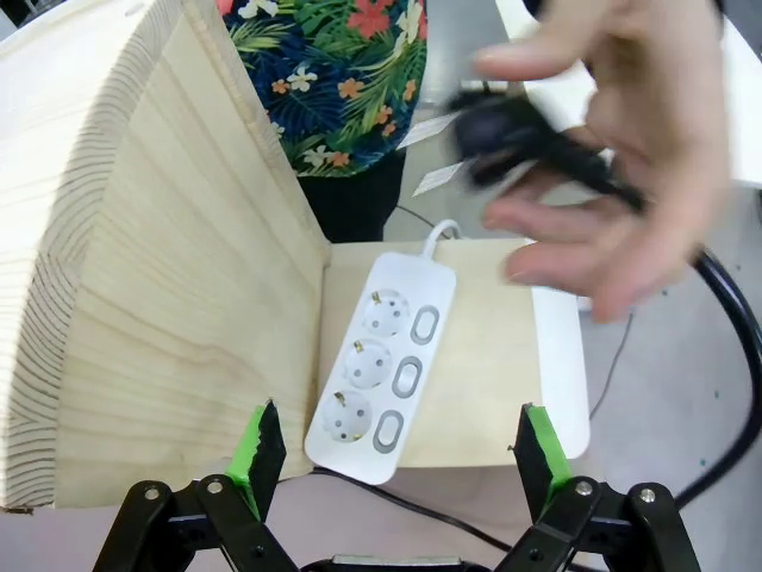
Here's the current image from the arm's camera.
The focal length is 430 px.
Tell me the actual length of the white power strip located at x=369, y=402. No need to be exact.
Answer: about 7 inches
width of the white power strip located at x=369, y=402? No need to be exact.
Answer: about 3 inches
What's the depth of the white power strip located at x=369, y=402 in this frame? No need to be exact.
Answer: about 12 inches
